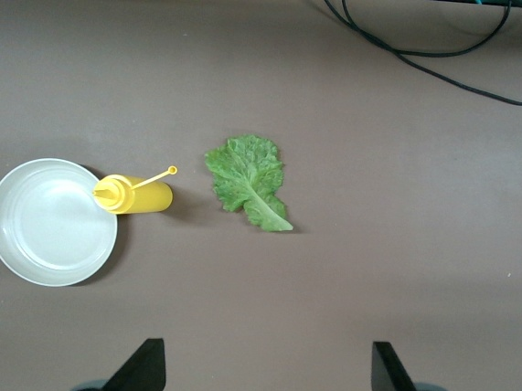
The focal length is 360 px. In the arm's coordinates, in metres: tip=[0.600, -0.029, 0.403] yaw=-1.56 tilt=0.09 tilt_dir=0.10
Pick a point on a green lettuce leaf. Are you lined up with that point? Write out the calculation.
Green lettuce leaf: at (244, 166)
Spot straight below the gripper: (288, 251)
Error right in the image ≈ -0.065 m
Error up in the image ≈ 0.134 m
Image right, in the arm's axes = (cos(yaw), sin(yaw)) = (cos(-1.56), sin(-1.56)) = (0.011, -1.000)
Image up, in the arm's axes = (-sin(yaw), cos(yaw)) = (1.000, 0.011)
Move = error right × image right + error up × image up = -0.065 × (0.011, -1.000) + 0.134 × (1.000, 0.011) = (0.133, 0.066) m
Goal = tip + move = (0.600, -0.029) + (0.133, 0.066) = (0.733, 0.037) m
Length of the move = √(0.133² + 0.066²) = 0.148 m
Lined up (within 0.02 m)? 0.148 ≥ 0.02, so no
